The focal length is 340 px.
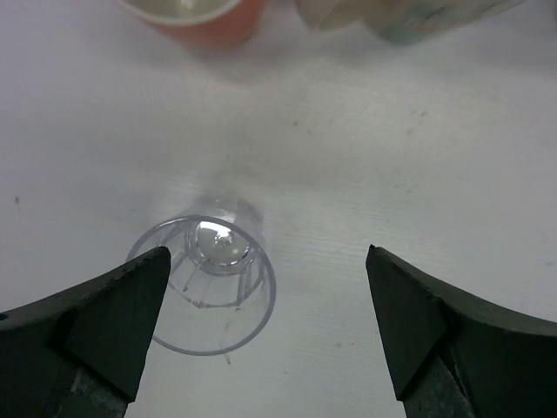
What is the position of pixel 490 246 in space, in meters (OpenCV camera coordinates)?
(0.165, 0.028, 0.269)

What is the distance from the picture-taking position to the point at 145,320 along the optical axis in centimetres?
11.9

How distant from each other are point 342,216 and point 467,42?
148 mm

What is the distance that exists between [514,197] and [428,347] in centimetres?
22.3

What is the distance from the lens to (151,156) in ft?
0.82

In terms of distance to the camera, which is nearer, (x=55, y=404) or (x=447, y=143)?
(x=55, y=404)

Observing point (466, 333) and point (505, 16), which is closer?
point (466, 333)

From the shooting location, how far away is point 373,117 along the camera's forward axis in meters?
0.24

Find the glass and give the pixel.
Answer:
[209, 283]

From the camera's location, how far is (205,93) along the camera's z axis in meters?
0.24

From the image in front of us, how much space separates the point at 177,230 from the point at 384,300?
0.18m

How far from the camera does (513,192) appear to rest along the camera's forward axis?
257 mm

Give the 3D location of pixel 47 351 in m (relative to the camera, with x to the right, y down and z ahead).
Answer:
(-0.050, 0.029, 0.071)

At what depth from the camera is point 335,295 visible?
11.02 inches

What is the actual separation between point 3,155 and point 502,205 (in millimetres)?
381

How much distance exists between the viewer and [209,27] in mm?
151

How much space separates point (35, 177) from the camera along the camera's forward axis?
0.26 metres

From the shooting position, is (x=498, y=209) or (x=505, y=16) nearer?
(x=505, y=16)
